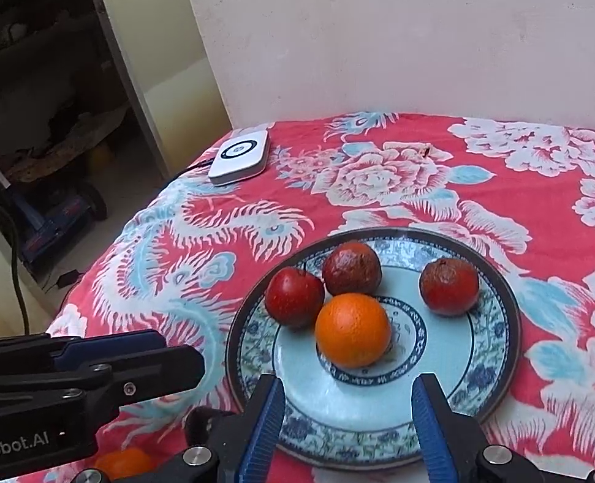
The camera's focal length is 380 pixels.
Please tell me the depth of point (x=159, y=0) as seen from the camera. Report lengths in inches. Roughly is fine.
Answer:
Estimated at 49 in.
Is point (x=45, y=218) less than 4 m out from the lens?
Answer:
yes
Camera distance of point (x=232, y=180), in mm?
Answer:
Looks like 376 mm.
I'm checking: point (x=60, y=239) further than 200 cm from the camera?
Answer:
no
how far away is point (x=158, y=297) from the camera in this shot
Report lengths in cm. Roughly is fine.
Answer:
Roughly 27 cm from the viewpoint.
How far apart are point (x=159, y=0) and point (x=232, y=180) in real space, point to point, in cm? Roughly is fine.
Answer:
About 139 cm, straight-line.
